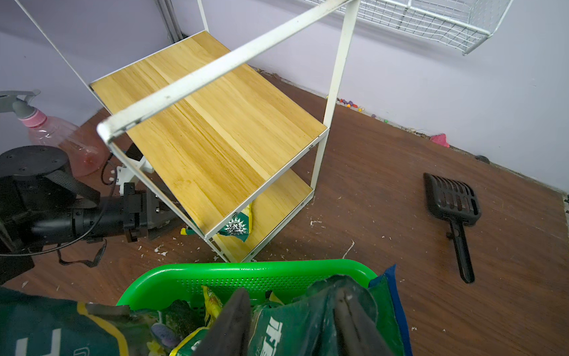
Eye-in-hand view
The 3D distance between the surface at (x=189, y=339) and the surface at (x=129, y=187) comes to 22.3 centimeters.
Measured from the camera, the surface at (x=273, y=225) is 42.3 centimeters away.
In the real scene, the surface at (x=202, y=275) and the surface at (x=173, y=246) are separated by 14.0 centimeters, point to point.
From the look of it, the surface at (x=173, y=246) is 43.2 centimeters from the camera.
